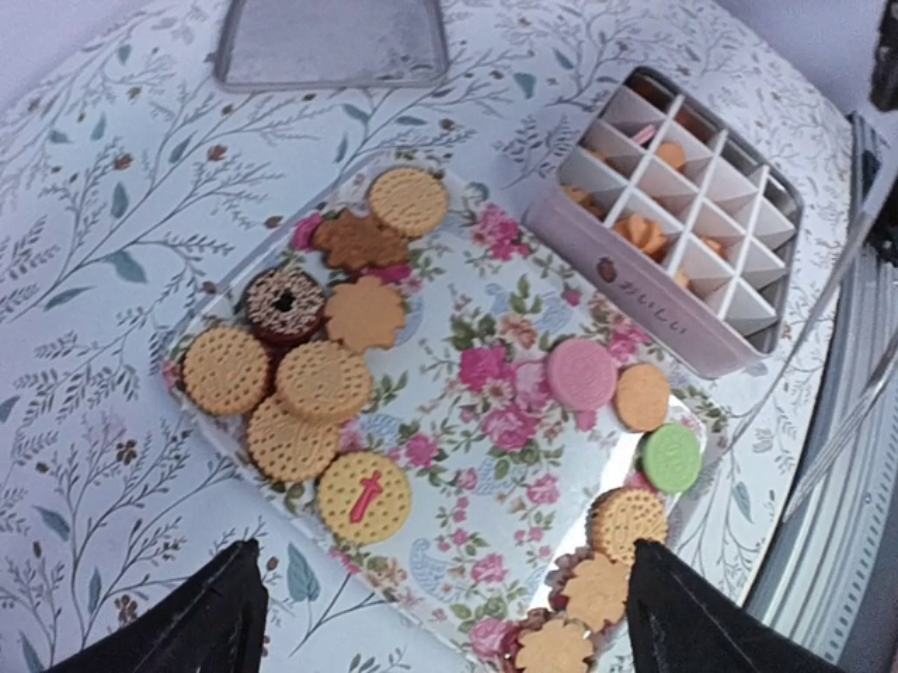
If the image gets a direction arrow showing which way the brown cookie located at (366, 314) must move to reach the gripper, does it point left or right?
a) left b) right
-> b
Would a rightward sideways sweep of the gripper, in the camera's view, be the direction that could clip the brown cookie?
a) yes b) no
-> b
